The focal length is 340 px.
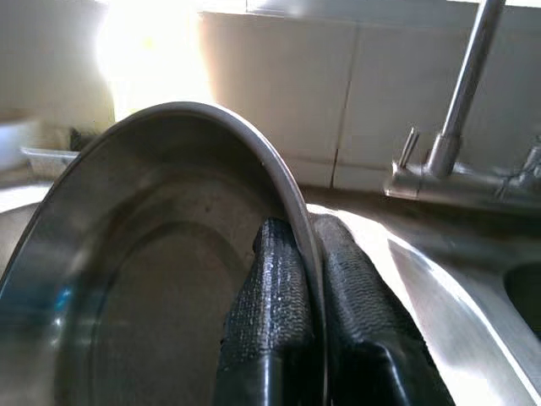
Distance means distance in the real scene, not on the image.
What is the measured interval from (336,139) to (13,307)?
351mm

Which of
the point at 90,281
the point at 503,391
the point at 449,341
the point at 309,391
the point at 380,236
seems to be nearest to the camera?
the point at 309,391

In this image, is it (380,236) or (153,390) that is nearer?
(153,390)

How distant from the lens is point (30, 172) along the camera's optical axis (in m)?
0.40

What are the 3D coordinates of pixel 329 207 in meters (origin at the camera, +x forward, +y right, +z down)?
(0.404, 0.066, 0.010)

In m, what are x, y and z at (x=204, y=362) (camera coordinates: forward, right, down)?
(0.130, -0.026, 0.062)

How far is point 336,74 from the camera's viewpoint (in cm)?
39.3

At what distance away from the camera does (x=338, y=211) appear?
395 millimetres

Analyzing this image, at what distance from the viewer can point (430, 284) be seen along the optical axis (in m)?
0.31

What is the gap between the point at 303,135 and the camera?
42.6cm

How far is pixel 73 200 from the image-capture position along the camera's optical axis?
0.17 m

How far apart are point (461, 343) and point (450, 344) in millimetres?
14

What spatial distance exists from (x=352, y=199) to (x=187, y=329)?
12.57 inches

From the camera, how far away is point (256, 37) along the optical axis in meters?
0.39

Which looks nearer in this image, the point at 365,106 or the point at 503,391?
the point at 503,391

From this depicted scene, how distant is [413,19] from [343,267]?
0.43 meters

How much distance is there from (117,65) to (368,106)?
30.7 cm

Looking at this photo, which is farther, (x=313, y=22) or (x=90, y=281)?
(x=313, y=22)

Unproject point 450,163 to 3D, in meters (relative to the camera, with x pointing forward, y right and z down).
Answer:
(0.304, 0.156, -0.031)

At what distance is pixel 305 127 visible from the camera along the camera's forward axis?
16.58 inches

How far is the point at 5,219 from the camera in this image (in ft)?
1.07

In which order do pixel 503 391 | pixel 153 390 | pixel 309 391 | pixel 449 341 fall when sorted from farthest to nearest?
pixel 449 341 → pixel 503 391 → pixel 153 390 → pixel 309 391

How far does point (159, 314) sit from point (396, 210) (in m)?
0.33
